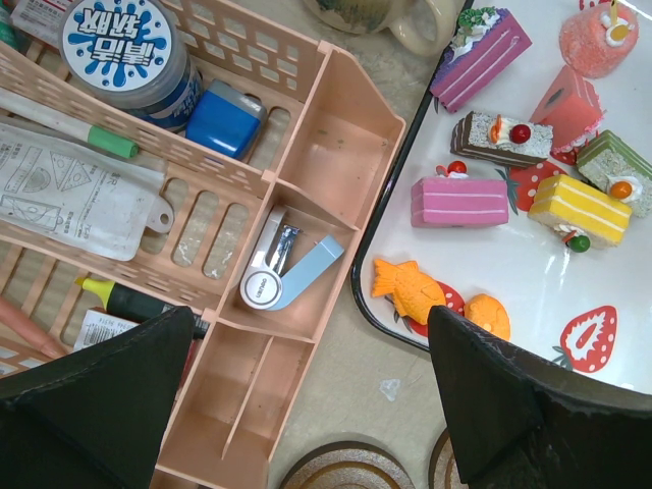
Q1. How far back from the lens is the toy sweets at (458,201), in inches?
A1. About 11.2 inches.

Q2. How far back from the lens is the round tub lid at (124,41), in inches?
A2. About 8.7 inches.

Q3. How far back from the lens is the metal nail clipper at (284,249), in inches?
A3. About 9.9 inches.

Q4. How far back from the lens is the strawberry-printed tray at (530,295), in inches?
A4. About 12.5 inches.

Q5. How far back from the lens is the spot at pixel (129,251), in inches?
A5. About 10.0 inches.

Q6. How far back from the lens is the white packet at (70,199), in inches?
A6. About 9.9 inches.

